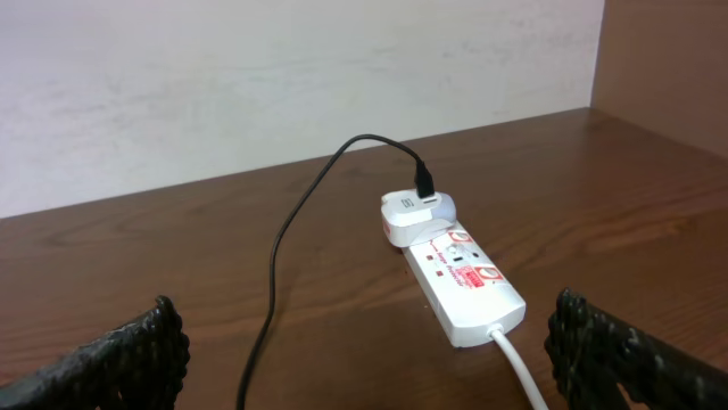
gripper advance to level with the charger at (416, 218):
0.234 metres
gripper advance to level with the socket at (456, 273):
0.185 metres
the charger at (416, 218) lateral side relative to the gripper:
right
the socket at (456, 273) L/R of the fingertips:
right
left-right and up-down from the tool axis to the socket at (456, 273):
right 0.079 metres, then down 0.111 metres
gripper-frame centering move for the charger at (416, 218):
right 0.050 metres, then down 0.083 metres
